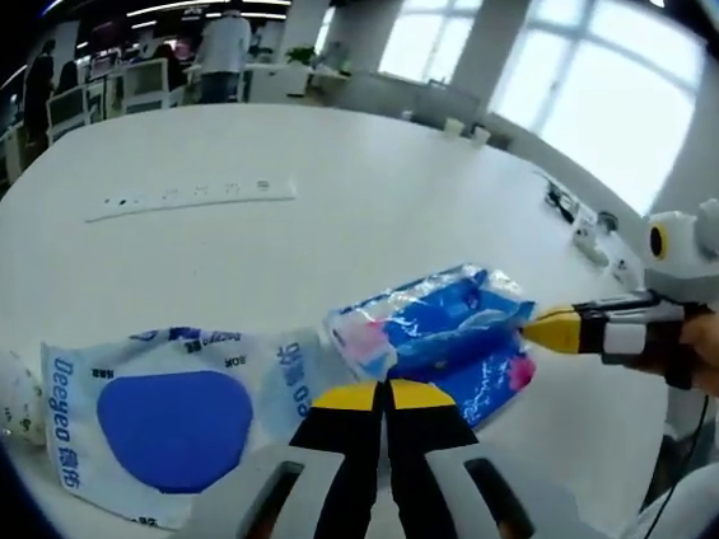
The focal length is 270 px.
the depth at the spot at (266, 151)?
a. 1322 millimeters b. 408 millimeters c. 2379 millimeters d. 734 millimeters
b

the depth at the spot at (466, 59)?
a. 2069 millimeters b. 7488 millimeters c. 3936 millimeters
a

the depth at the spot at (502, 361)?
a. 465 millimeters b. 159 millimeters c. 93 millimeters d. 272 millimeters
b

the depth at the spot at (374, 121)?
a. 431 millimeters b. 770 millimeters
b

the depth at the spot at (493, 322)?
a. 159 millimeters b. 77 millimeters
a

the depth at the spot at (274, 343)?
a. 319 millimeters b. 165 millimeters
b

